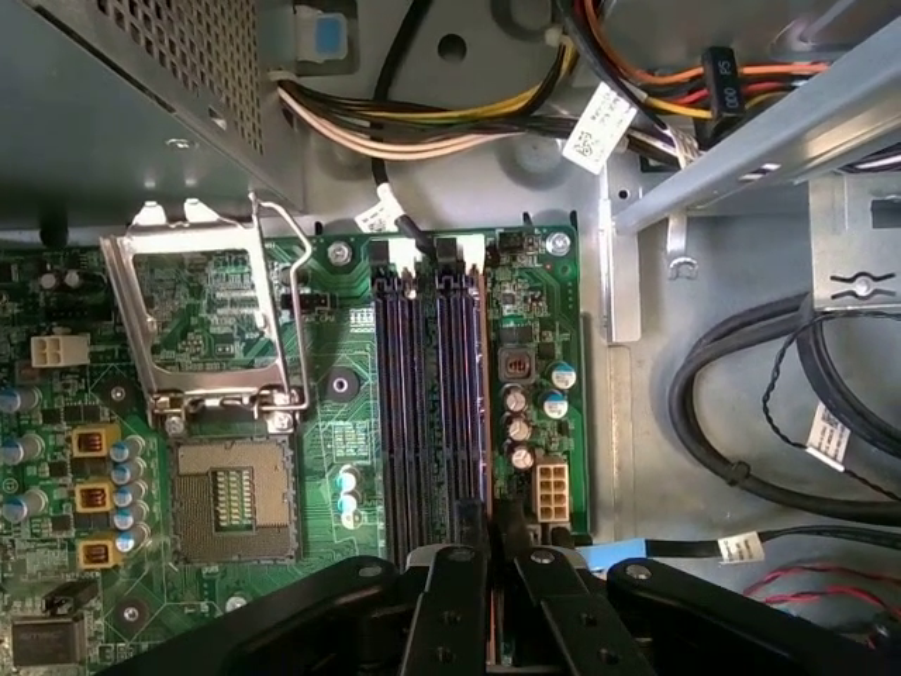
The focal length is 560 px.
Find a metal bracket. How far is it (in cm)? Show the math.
Location: (261, 390)
Edge pixels: (121, 315), (299, 312)
Span in the image = sqrt((299 - 121)^2 + (315 - 312)^2) = 178 px
Actual span ≈ 5.3 cm
Depth = focal length * actual span / span in the image = 560 * 5.3 / 178 = 16.7 cm
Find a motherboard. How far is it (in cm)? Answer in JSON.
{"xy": [417, 411], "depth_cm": 18.0}
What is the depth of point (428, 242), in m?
0.175
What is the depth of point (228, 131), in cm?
12.8
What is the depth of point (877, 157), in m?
0.141
